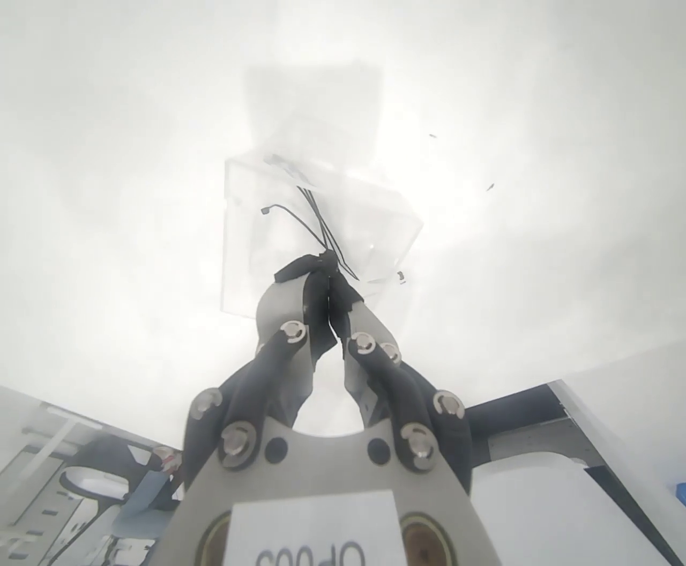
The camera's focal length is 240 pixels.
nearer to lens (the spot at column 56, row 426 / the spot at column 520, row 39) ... the spot at column 520, row 39
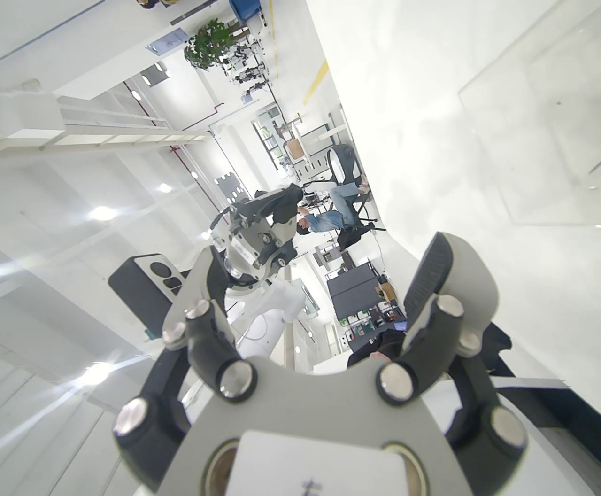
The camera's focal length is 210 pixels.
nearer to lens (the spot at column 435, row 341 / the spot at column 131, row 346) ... the spot at column 435, row 341
